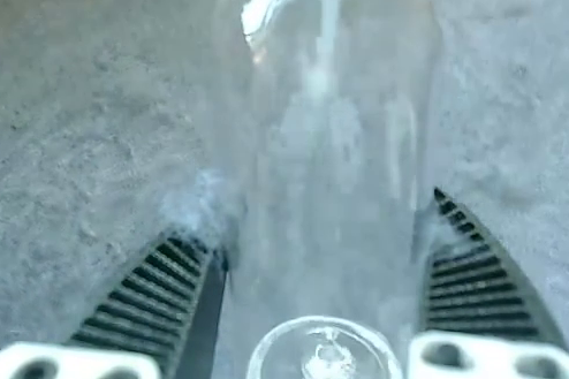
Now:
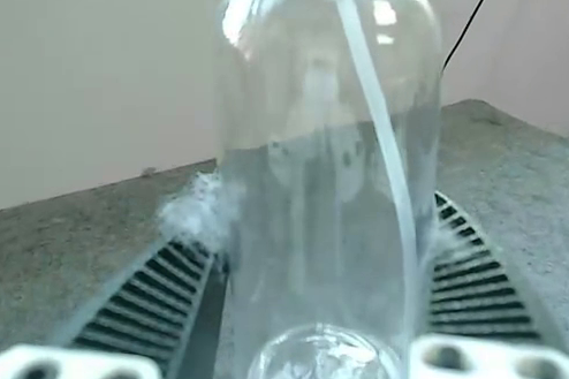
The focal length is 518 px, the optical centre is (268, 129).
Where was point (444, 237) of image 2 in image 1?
on the gripper
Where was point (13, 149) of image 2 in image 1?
out of view
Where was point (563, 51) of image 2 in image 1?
out of view
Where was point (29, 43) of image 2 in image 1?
out of view
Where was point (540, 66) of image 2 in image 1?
out of view
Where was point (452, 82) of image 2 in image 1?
out of view
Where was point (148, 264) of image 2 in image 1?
on the gripper
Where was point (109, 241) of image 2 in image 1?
out of view
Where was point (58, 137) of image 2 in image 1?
out of view
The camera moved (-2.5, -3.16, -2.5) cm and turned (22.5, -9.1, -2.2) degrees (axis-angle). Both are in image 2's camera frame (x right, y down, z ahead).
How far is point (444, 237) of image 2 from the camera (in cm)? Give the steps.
Same point in image 1: it moves with the camera, so can't triangulate
Depth ≈ 10.3 cm
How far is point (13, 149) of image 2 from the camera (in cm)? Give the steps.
Same point in image 1: out of view, so can't triangulate
Depth ≈ 40.7 cm
